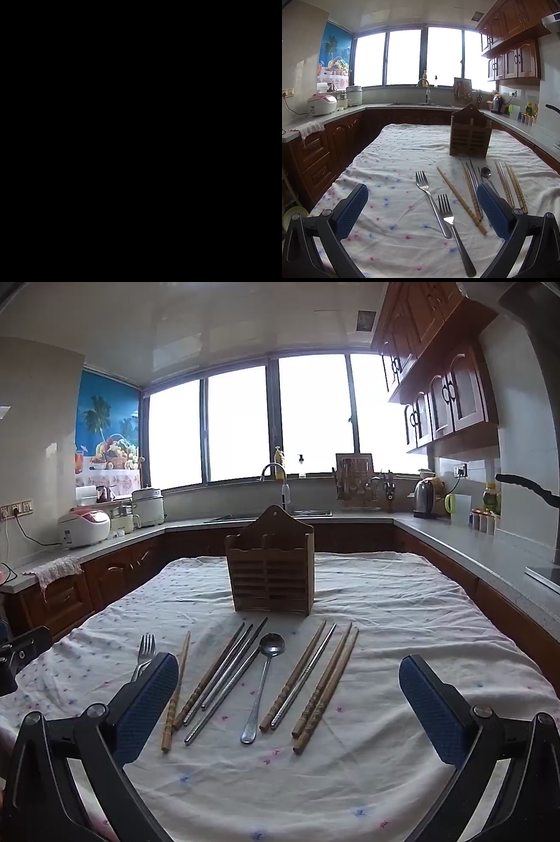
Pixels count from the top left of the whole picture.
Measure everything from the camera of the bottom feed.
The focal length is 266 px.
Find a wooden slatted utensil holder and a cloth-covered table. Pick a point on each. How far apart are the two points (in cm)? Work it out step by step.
Wooden slatted utensil holder: at (271, 568), depth ≈ 44.8 cm
Cloth-covered table: at (390, 592), depth ≈ 51.7 cm
Difference across the image ≈ 24.2 cm
Depth difference = 51.7 - 44.8 = 6.9 cm
Total distance = √(difference across the image² + depth difference²) = √(24.2² + 6.9²) = 25.2 cm
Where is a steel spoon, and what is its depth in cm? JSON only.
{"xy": [271, 646], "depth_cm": 34.8}
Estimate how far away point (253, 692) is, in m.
0.28
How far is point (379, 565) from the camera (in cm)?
69.2
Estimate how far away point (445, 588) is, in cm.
50.7
